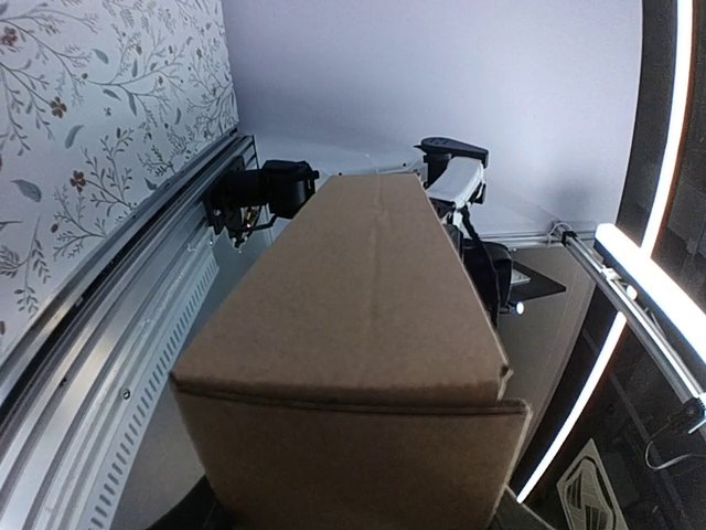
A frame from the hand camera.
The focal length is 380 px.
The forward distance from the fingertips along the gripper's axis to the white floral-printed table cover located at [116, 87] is 0.272 meters.
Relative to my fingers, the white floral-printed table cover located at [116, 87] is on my left.
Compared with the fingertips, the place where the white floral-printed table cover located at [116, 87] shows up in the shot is higher.
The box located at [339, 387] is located 0.058 meters from the end effector's fingertips.
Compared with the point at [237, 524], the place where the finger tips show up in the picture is higher.
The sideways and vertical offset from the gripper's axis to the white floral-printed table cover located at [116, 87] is 0.229 meters to the left and 0.116 meters up.
